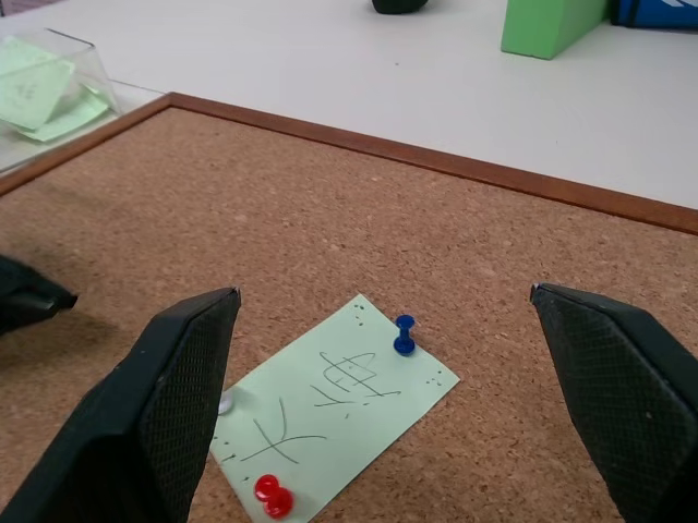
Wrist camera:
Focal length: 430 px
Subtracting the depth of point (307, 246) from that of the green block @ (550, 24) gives 14.9 cm.
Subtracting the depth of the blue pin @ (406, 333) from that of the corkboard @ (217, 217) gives 7.0 cm.
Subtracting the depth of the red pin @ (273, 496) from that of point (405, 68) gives 25.5 cm.
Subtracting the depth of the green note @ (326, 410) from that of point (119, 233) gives 7.5 cm.
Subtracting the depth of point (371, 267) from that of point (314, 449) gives -5.5 cm.
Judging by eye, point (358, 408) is 13.8 cm from the camera.
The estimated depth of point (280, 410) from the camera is 13.9 cm.
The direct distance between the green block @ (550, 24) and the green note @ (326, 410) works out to 36.2 cm.
